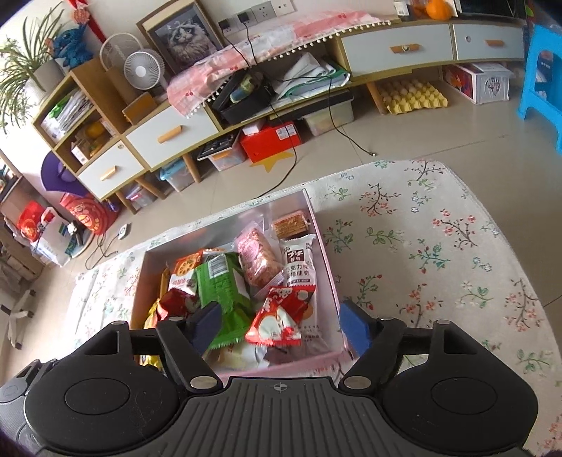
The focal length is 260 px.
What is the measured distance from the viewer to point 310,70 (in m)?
0.803

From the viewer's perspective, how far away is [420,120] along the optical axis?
0.846 meters

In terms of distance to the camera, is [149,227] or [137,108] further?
[149,227]

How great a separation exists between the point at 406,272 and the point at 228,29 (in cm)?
111.7

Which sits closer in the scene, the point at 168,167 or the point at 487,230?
the point at 487,230

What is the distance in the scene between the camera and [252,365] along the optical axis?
0.720 ft

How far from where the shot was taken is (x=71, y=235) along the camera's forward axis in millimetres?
1347

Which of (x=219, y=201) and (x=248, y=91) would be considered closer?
(x=248, y=91)

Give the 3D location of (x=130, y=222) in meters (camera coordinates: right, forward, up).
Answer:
(-0.799, 1.223, 0.107)

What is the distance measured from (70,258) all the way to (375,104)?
205.3 cm

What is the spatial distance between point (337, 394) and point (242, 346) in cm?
20.1

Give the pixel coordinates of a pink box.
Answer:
[326,279]

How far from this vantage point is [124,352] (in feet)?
0.209

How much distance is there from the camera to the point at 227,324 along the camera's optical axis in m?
0.231

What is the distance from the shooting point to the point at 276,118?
916mm

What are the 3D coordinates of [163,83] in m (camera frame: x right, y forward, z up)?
(-0.503, 0.889, 0.683)

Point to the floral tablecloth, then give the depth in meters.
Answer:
(439, 246), 0.243 meters

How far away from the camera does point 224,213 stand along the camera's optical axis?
0.406 meters

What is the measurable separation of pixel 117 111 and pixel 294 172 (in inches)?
31.64
